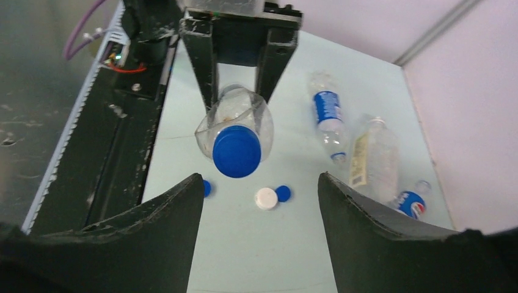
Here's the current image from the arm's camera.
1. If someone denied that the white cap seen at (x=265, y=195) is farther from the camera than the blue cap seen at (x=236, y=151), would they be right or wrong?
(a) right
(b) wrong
b
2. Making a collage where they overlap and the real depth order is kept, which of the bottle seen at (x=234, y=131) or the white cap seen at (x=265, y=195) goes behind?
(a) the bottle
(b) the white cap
b
